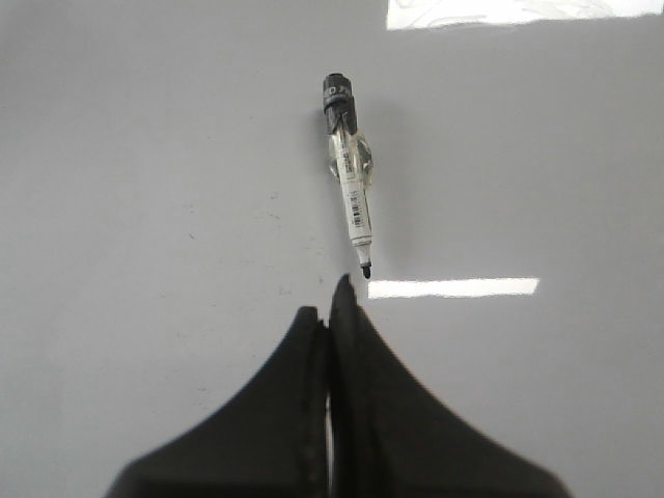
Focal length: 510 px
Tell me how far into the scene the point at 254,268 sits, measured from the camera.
13.4 in
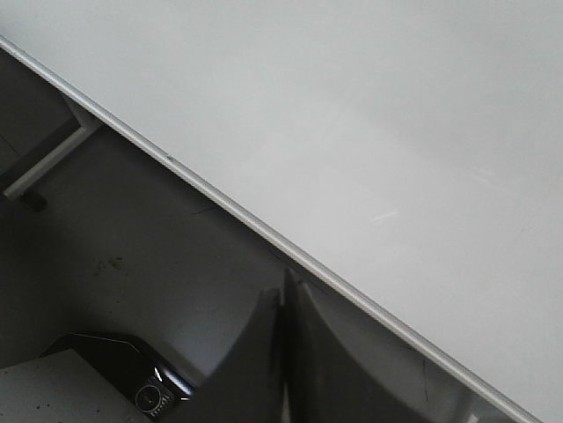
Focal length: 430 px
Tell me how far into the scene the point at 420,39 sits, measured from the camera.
13.0 in
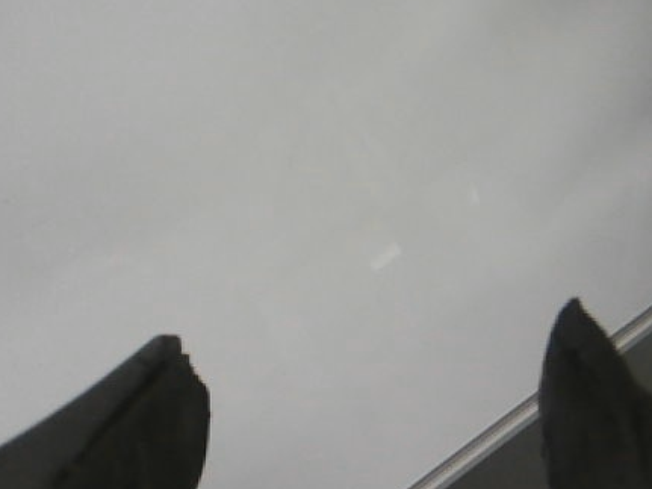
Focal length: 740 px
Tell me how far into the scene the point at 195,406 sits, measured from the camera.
4.6 in
